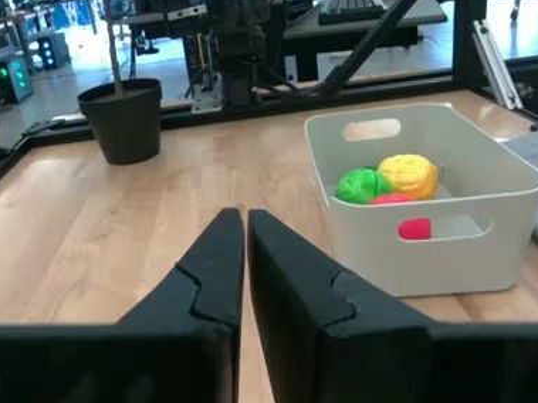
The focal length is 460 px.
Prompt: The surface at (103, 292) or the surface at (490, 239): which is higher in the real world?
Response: the surface at (490, 239)

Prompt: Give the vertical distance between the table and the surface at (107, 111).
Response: 8.2 centimetres

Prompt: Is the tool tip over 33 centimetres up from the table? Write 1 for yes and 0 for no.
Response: 0

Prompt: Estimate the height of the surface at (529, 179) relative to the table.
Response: 7.7 centimetres

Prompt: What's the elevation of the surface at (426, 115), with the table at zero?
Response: 7.6 centimetres

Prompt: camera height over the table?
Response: 23.8 centimetres

